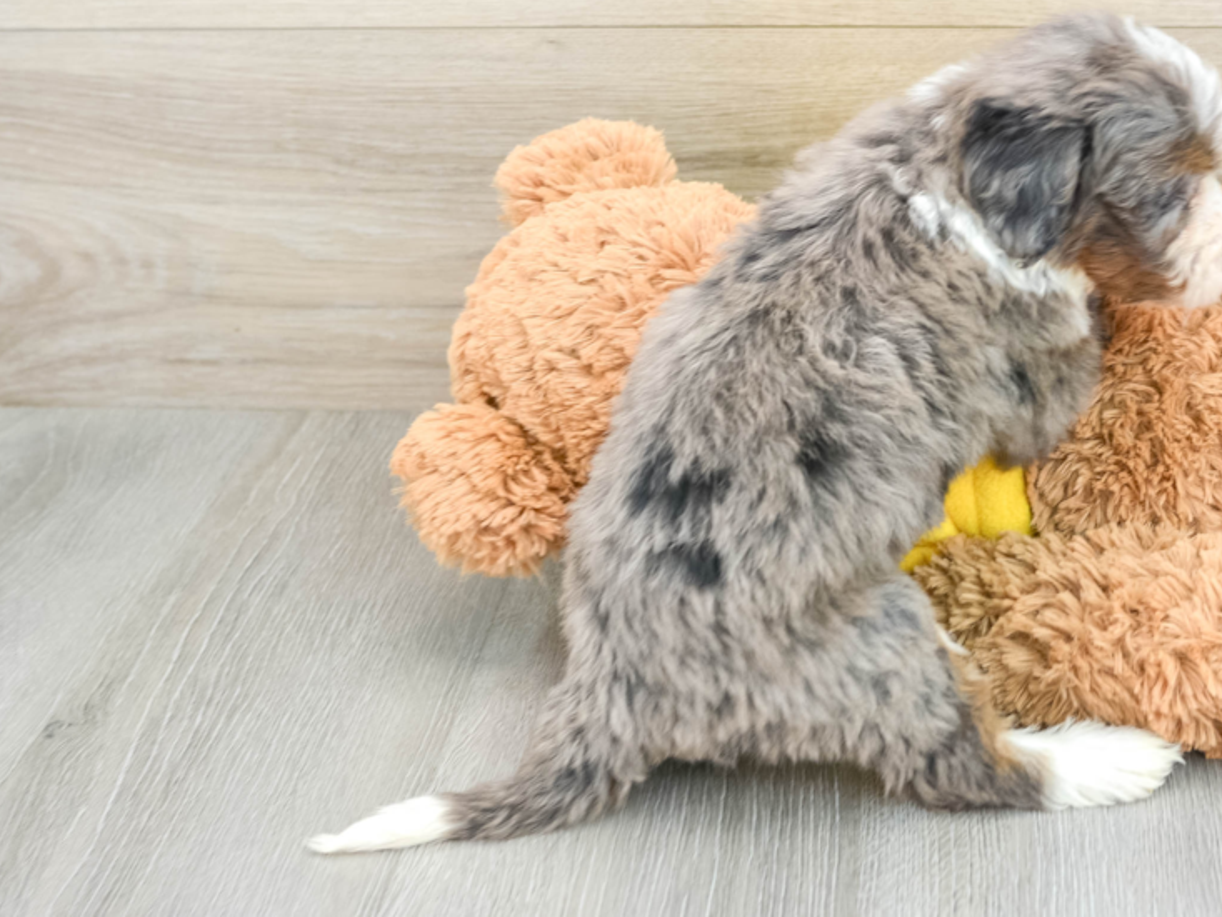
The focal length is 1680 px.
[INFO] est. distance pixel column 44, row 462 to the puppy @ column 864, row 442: 491 millimetres
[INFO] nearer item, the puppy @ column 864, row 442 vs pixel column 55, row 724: The puppy @ column 864, row 442
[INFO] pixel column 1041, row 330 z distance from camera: 605 millimetres
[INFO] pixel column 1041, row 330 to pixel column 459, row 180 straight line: 329 millimetres
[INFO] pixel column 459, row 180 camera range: 804 millimetres
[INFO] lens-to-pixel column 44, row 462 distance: 852 millimetres
